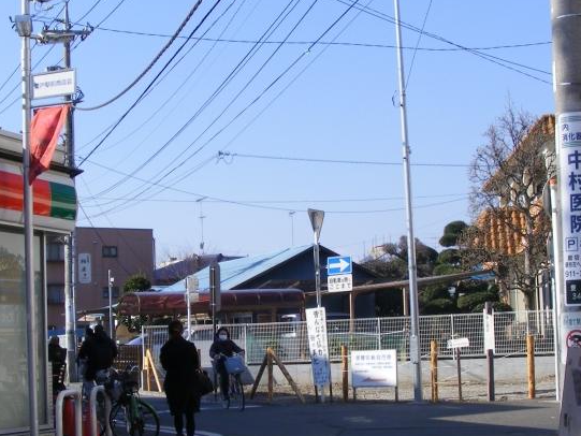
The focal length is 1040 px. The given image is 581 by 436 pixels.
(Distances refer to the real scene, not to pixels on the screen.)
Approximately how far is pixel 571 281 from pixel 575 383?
2671 millimetres

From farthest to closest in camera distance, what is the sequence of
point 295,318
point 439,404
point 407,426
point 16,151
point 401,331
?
point 295,318
point 401,331
point 439,404
point 407,426
point 16,151

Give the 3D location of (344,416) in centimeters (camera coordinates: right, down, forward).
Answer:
(100, 371, 1929)

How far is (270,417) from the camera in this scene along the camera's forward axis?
64.9 feet

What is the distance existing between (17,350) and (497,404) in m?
11.8

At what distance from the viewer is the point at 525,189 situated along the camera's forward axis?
1282 inches

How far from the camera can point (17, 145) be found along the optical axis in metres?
13.4

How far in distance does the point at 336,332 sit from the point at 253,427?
33.2ft

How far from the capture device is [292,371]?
28.0 meters

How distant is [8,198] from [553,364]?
1710 centimetres

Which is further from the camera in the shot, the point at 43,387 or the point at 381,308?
the point at 381,308

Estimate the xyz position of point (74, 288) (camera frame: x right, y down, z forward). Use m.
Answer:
(-5.27, 1.72, 25.11)

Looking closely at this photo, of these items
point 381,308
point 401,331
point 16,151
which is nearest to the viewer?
point 16,151

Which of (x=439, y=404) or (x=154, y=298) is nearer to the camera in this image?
(x=439, y=404)

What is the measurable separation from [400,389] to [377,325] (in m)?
1.85

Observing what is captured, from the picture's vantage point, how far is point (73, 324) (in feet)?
75.4

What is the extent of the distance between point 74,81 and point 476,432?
7.87 m

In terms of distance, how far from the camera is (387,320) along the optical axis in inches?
1031

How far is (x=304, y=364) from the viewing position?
27.8m

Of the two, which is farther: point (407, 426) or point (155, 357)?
point (155, 357)

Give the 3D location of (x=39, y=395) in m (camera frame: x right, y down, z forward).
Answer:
(-3.28, 2.32, 13.35)

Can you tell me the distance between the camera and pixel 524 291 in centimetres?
3323

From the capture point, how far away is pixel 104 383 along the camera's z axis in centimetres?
1407
